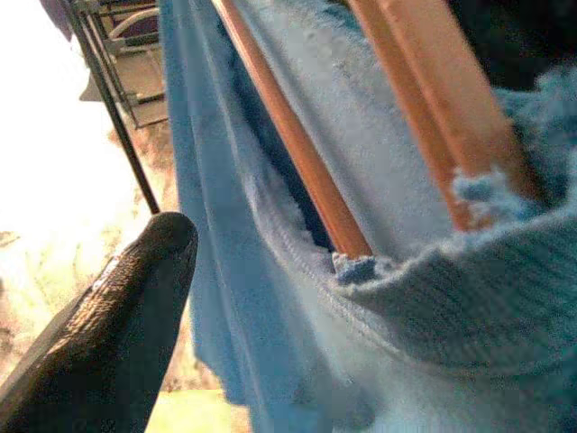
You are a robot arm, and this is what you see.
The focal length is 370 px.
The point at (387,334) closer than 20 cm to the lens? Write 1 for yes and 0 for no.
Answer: 1
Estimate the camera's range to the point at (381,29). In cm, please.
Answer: ~7.0 cm
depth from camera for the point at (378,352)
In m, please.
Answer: ~0.081 m
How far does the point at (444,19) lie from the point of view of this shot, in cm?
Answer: ~6.6 cm
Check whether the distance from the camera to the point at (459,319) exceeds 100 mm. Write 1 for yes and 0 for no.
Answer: 0
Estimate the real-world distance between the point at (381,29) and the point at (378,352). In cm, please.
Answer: ~6.7 cm
